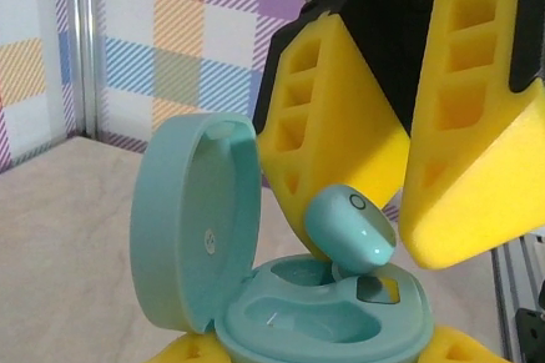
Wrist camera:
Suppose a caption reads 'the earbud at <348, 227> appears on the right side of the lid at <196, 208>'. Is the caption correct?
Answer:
yes
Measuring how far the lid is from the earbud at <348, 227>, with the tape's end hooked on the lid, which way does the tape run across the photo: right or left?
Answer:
right
